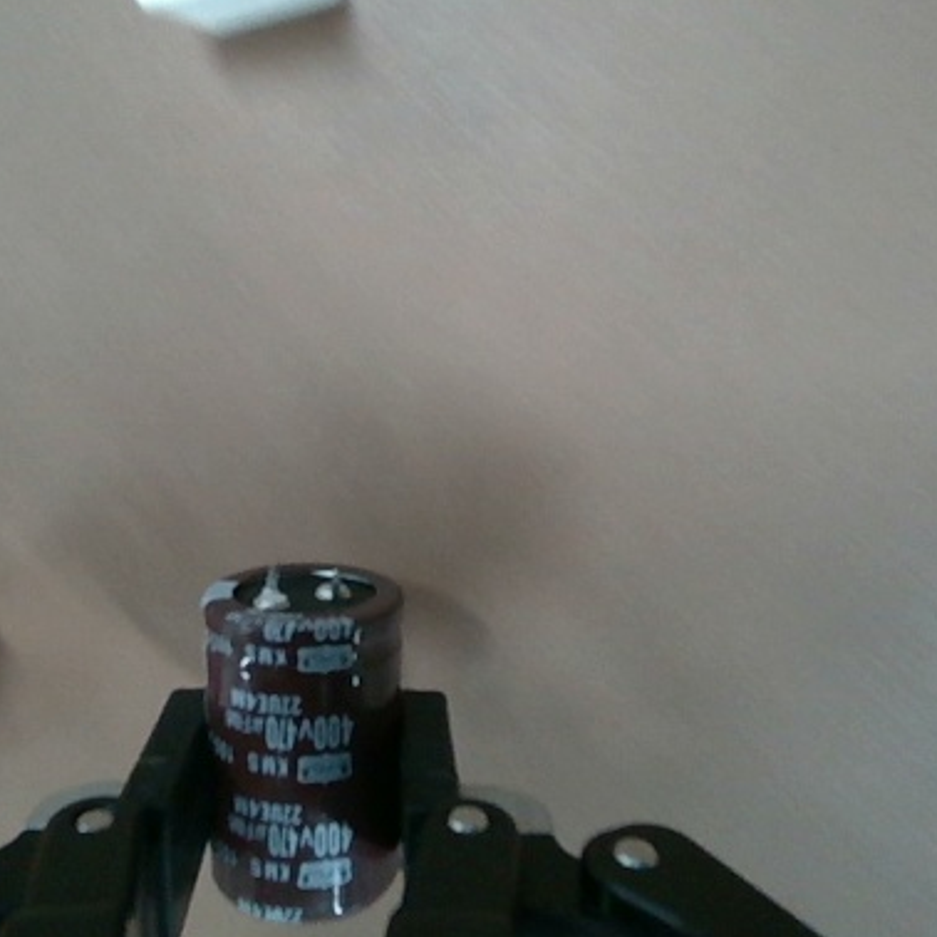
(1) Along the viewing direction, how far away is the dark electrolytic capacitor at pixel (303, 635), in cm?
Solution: About 13.1 cm.
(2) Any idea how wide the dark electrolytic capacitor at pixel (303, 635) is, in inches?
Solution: 1.0 in, roughly.
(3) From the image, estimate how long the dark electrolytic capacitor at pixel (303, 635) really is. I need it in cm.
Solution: Around 5.0 cm long.
